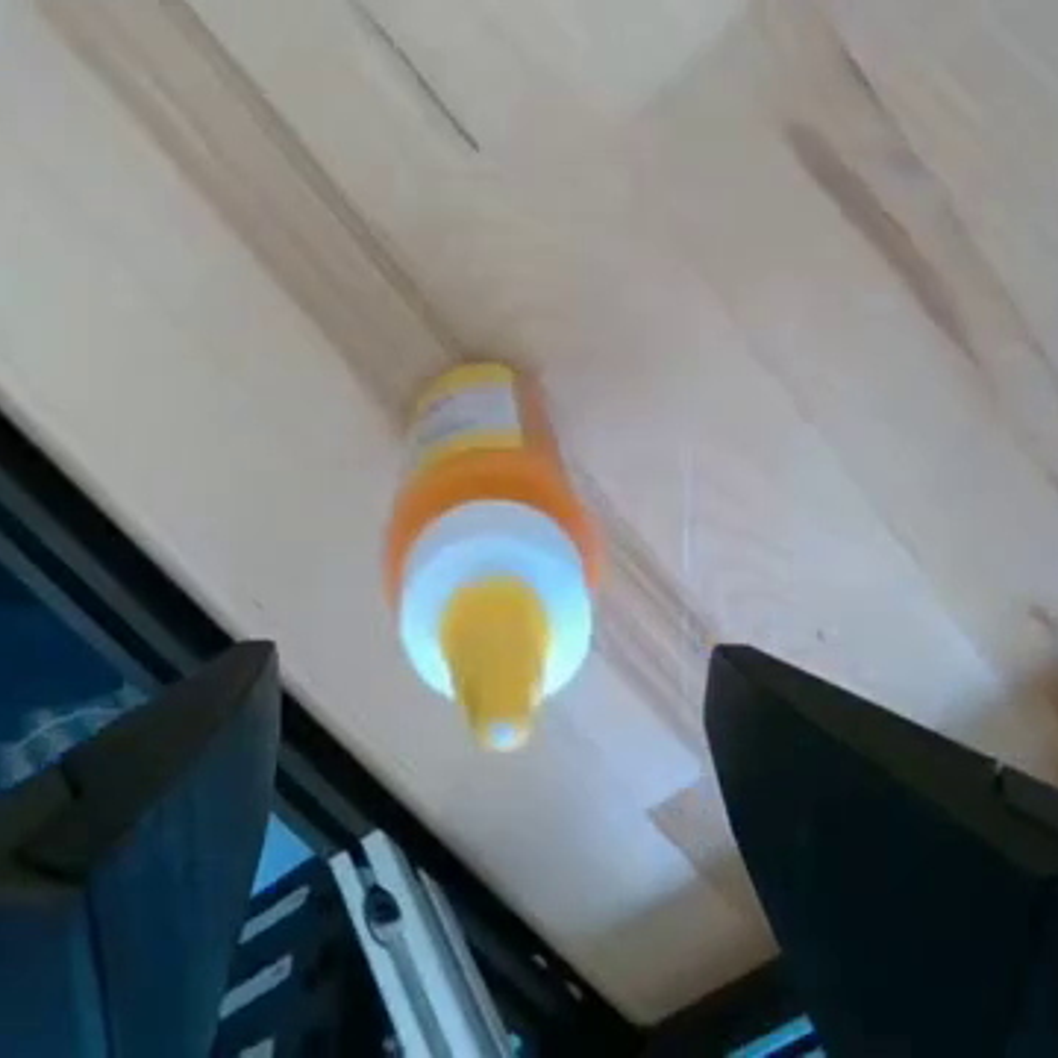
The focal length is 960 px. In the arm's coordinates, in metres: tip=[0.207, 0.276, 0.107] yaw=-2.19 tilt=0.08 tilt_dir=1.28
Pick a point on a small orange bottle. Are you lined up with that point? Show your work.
Small orange bottle: at (480, 565)
Going straight down, the gripper lands at: (502, 585)
Error right in the picture ≈ -0.003 m
Error up in the picture ≈ 0.001 m
Picture right, in the arm's axes = (cos(yaw), sin(yaw)) = (cos(-2.19), sin(-2.19)) = (-0.580, -0.814)
Picture up, in the arm's axes = (-sin(yaw), cos(yaw)) = (0.814, -0.580)
Move = error right × picture right + error up × picture up = -0.003 × (-0.580, -0.814) + 0.001 × (0.814, -0.580) = (0.003, 0.002) m
Goal = tip + move = (0.207, 0.276) + (0.003, 0.002) = (0.210, 0.278) m
Distance to move = √(0.003² + 0.002²) = 0.004 m
Lined up (within 0.02 m)? 0.004 < 0.02, so yes
